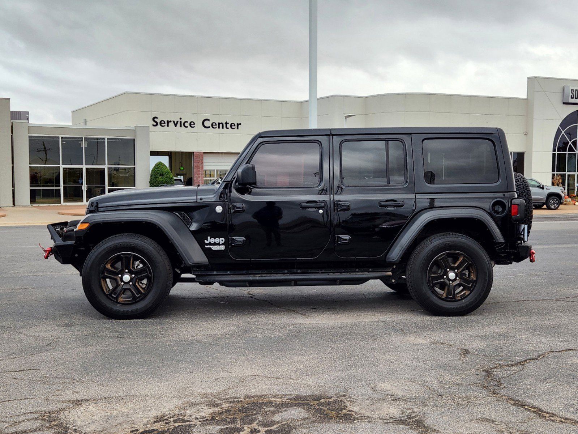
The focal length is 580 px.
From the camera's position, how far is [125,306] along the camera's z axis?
608 cm

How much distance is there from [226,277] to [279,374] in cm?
188

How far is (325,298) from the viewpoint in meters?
7.50

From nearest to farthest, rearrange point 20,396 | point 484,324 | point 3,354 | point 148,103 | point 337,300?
point 20,396 → point 3,354 → point 484,324 → point 337,300 → point 148,103

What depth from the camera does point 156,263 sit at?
5996 mm

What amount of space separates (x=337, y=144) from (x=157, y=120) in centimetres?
3346

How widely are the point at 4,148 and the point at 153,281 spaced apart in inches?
1115

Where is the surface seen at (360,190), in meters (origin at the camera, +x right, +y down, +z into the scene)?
(0.78, -0.29, 6.31)

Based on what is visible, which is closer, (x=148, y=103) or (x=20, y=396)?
(x=20, y=396)

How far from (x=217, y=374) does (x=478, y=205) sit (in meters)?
3.50

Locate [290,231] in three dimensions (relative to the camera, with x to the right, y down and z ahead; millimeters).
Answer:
(19, 152, 6164)

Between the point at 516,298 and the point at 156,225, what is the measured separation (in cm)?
461

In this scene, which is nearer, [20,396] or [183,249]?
[20,396]

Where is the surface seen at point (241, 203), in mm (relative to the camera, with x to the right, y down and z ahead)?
(-504, -148, 6160)

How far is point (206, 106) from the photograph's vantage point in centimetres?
3894

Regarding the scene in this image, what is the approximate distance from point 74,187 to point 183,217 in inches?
1139

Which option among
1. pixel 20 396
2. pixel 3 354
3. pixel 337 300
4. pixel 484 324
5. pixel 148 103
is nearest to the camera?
pixel 20 396

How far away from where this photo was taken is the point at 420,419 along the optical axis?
3576mm

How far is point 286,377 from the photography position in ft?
14.2

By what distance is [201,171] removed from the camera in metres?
39.2

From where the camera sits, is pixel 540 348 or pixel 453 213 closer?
pixel 540 348

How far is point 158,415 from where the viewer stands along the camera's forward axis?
3.65 m

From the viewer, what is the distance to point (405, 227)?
6273 mm
